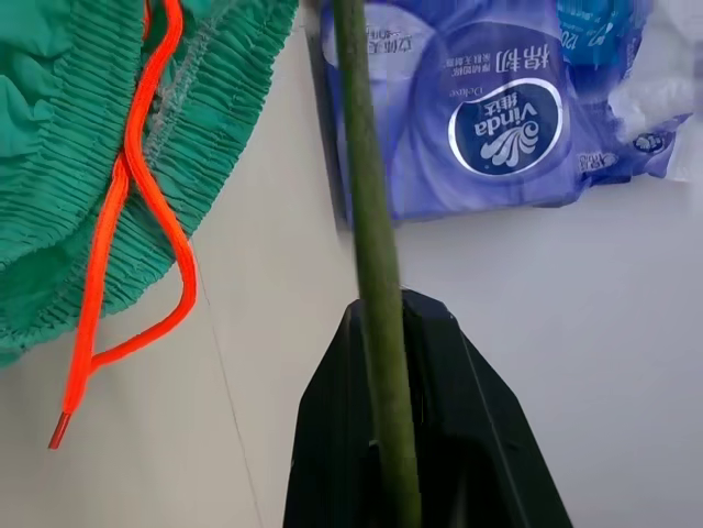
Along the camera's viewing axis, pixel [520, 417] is 0.063m out.
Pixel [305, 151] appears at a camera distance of 0.445m.
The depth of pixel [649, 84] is 0.462m.
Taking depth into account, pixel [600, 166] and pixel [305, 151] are 0.334m apart.
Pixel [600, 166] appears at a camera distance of 0.491m.
